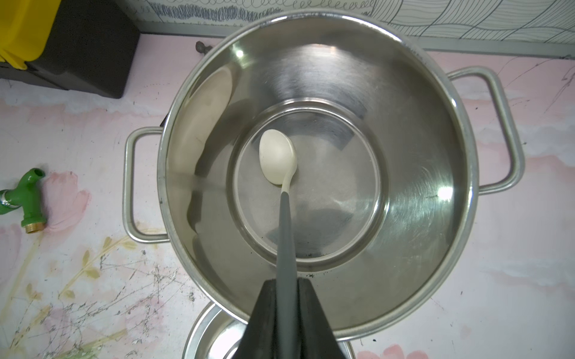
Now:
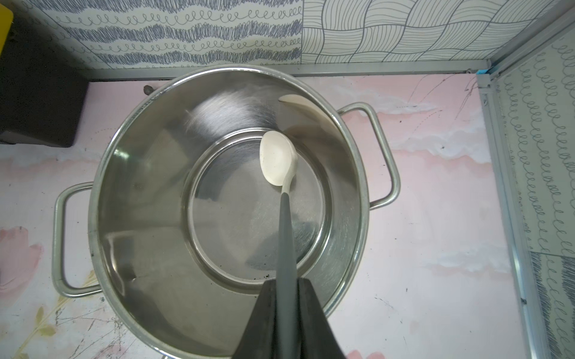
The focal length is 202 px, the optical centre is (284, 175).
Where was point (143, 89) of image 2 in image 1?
[194, 45]
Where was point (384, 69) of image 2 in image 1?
[462, 47]
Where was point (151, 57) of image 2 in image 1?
[205, 11]
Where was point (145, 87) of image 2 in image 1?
[198, 43]
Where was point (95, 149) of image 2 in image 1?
[143, 104]
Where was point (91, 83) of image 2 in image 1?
[142, 35]
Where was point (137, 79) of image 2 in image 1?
[188, 35]
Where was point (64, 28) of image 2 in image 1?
out of view
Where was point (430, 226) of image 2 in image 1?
[498, 229]
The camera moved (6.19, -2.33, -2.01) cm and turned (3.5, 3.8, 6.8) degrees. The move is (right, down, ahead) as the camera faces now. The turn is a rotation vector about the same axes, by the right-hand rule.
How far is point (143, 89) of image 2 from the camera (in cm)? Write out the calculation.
Same point in image 1: (194, 45)
Lens distortion: small, but non-square pixels can throw off triangulation
Estimated depth ~ 41.0 cm
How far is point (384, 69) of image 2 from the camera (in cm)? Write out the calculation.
Same point in image 1: (462, 47)
Lens distortion: small, but non-square pixels can throw off triangulation
Estimated depth ~ 41.2 cm
